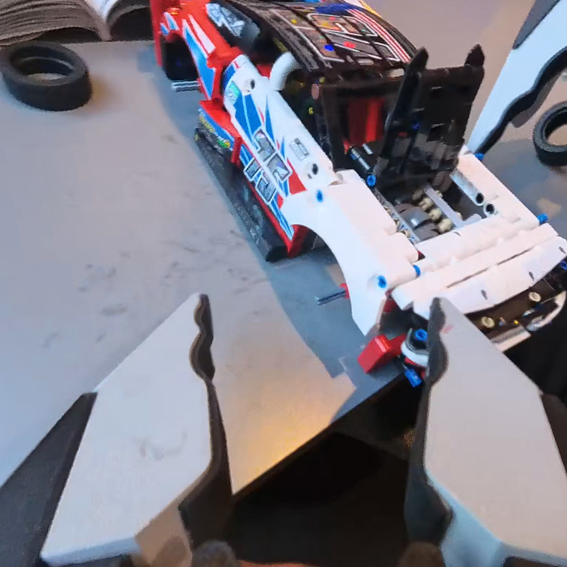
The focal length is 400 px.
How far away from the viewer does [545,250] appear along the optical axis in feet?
0.585

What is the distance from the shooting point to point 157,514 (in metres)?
0.063

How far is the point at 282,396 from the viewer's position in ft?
0.550

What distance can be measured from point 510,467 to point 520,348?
37.9 cm

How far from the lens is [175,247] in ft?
0.677

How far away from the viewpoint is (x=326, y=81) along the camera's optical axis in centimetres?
18.5

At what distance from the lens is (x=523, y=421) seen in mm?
75

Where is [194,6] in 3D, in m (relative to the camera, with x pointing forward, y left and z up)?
(0.248, 0.046, 0.147)

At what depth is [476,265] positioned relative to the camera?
0.550 feet

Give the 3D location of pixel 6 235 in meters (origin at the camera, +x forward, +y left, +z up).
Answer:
(0.194, 0.120, 0.018)

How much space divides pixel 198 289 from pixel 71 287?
52mm

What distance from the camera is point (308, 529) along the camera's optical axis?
152mm

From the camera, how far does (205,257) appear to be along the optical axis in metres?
0.206

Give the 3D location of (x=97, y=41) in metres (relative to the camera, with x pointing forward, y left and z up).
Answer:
(0.297, 0.117, 0.152)

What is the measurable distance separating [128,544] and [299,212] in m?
0.152
